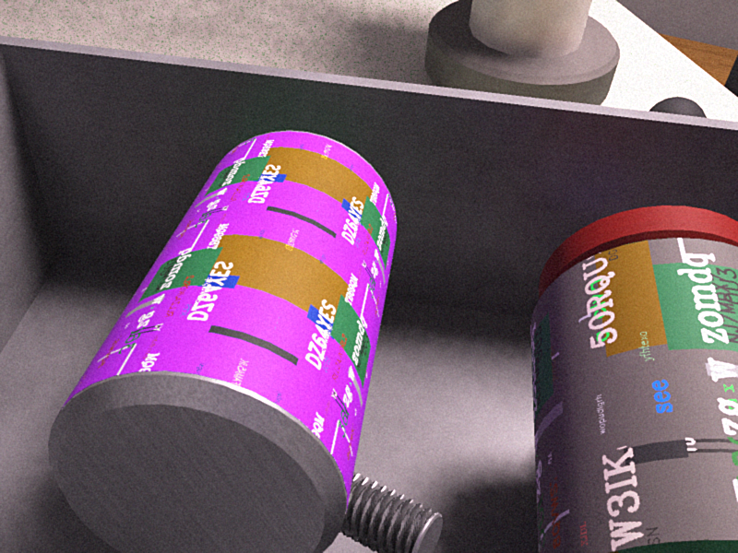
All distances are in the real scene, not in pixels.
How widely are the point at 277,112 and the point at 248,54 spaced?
10.82 inches

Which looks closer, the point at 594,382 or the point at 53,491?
the point at 594,382

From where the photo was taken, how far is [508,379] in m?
0.346

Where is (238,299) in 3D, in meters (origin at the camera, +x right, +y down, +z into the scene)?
(-0.029, 0.005, 0.165)

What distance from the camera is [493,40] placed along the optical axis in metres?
0.517

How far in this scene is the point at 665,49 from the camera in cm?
61.8

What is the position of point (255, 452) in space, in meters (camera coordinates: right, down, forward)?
(-0.022, 0.035, 0.148)

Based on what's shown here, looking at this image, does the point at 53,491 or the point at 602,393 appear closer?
the point at 602,393

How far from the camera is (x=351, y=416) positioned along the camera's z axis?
0.168 metres

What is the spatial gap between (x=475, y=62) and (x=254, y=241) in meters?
0.363

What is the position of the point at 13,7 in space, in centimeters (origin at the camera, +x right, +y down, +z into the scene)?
(-28.2, -21.3, 59.6)

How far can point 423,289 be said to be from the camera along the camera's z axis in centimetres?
37.2

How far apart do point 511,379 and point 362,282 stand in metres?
0.169

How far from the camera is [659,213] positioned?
23.4 cm

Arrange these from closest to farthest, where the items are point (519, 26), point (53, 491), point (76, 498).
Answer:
point (76, 498)
point (53, 491)
point (519, 26)

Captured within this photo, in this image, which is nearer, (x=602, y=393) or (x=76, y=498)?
(x=76, y=498)

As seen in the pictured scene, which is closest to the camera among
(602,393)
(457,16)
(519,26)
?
(602,393)

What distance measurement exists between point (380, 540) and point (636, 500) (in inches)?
3.32

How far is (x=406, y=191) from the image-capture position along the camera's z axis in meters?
0.333

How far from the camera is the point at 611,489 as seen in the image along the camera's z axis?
0.181m

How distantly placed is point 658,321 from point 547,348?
37mm

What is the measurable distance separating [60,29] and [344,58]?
0.219 meters

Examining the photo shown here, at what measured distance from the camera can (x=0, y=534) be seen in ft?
0.908
